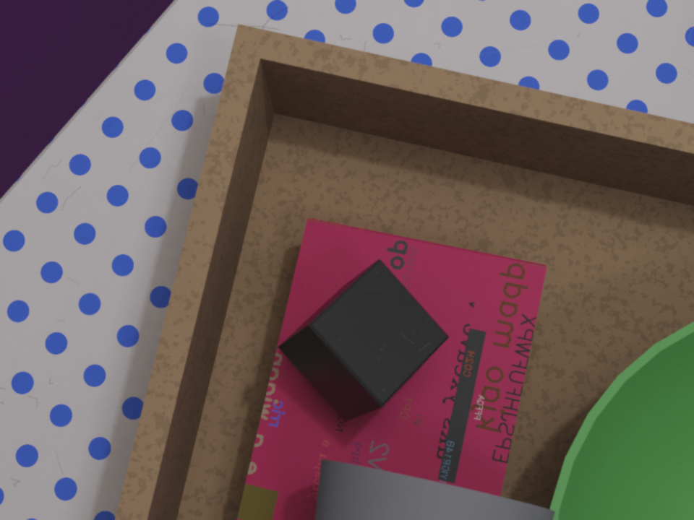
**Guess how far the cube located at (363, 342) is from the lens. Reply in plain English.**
Its depth is about 321 mm.

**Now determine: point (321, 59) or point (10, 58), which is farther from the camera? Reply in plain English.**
Farther: point (10, 58)

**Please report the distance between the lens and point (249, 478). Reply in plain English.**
Its depth is about 365 mm.

